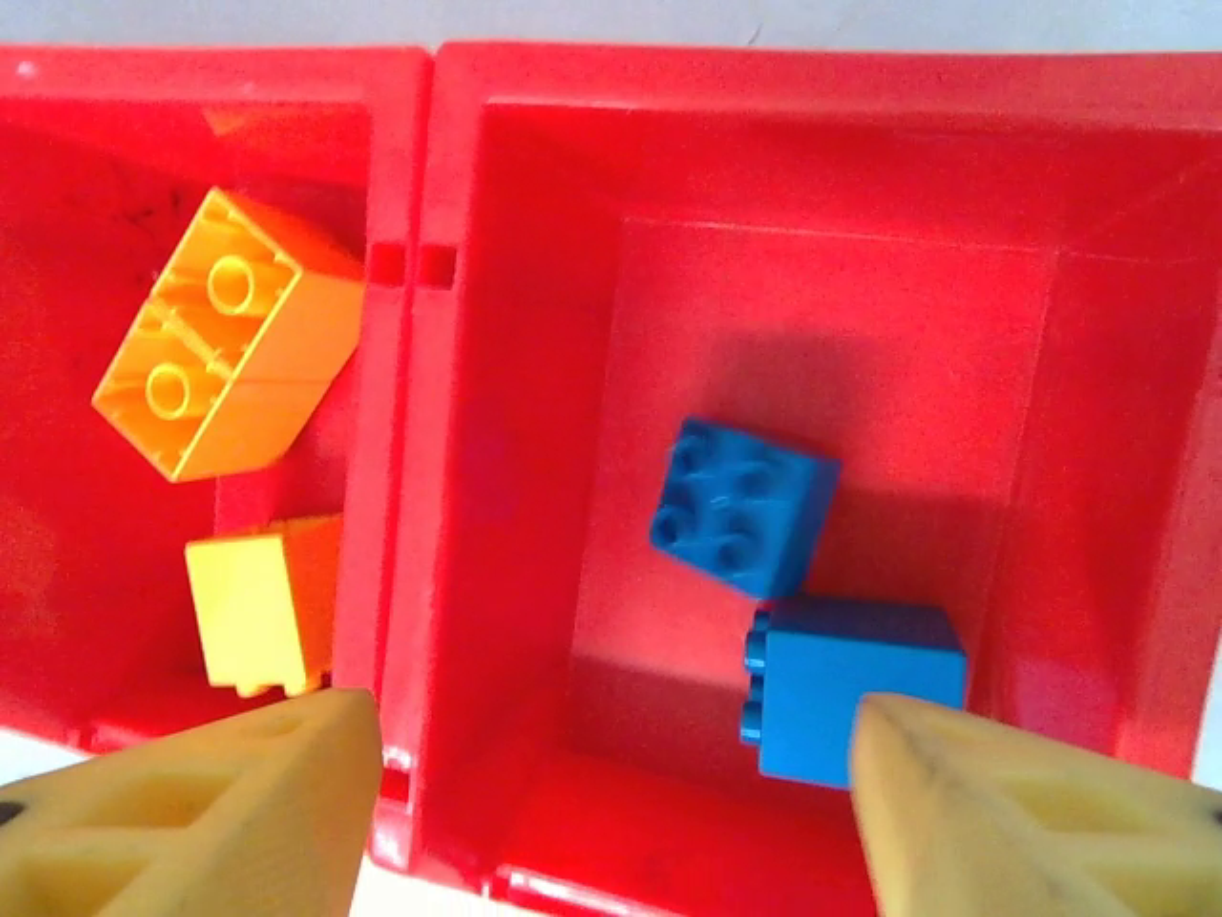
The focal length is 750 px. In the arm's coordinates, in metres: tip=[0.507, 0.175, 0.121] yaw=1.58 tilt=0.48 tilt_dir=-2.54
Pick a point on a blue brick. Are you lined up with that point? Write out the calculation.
Blue brick: pixel (745, 507)
Where the gripper would land: (709, 588)
Offset right in the image ≈ 0.007 m
Offset up in the image ≈ 0.018 m
Image right, in the arm's axes = (cos(yaw), sin(yaw)) = (cos(1.58), sin(1.58)) = (-0.009, 1.000)
Image up, in the arm's axes = (-sin(yaw), cos(yaw)) = (-1.000, -0.009)
Move = offset right · image right + offset up · image up = 0.007 · (-0.009, 1.000) + 0.018 · (-1.000, -0.009) = (-0.018, 0.007) m
Target = tip + move = (0.507, 0.175) + (-0.018, 0.007) = (0.489, 0.182) m
Length of the move = √((-0.018)² + 0.007²) = 0.019 m
Lined up (within 0.02 m)? 0.019 < 0.02, so yes
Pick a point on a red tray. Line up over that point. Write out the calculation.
Red tray: pixel (923, 268)
Where the gripper would land: (709, 588)
Offset right in the image ≈ 0.044 m
Offset up in the image ≈ 0.071 m
Image right, in the arm's axes = (cos(yaw), sin(yaw)) = (cos(1.58), sin(1.58)) = (-0.009, 1.000)
Image up, in the arm's axes = (-sin(yaw), cos(yaw)) = (-1.000, -0.009)
Move = offset right · image right + offset up · image up = 0.044 · (-0.009, 1.000) + 0.071 · (-1.000, -0.009) = (-0.071, 0.043) m
Target = tip + move = (0.507, 0.175) + (-0.071, 0.043) = (0.436, 0.218) m
Length of the move = √((-0.071)² + 0.043²) = 0.083 m
Already lined up (within 0.02 m)? 0.083 ≥ 0.02, so no
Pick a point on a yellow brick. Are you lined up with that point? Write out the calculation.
Yellow brick: pixel (260, 583)
Where the gripper would land: (709, 588)
Offset right in the image ≈ -0.114 m
Offset up in the image ≈ -0.006 m
Image right, in the arm's axes = (cos(yaw), sin(yaw)) = (cos(1.58), sin(1.58)) = (-0.009, 1.000)
Image up, in the arm's axes = (-sin(yaw), cos(yaw)) = (-1.000, -0.009)
Move = offset right · image right + offset up · image up = -0.114 · (-0.009, 1.000) + (-0.006) · (-1.000, -0.009) = (0.007, -0.114) m
Target = tip + move = (0.507, 0.175) + (0.007, -0.114) = (0.514, 0.061) m
Length of the move = √(0.007² + (-0.114)²) = 0.114 m
Lined up (within 0.02 m)? 0.114 ≥ 0.02, so no
